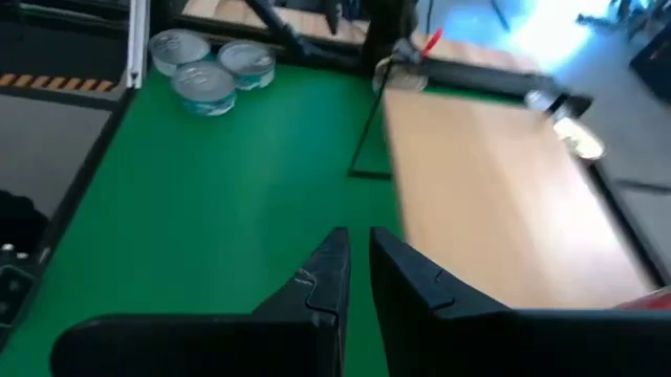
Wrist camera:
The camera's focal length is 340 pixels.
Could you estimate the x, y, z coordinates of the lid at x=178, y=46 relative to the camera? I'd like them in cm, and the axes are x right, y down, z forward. (-23.4, -21.5, 51.3)
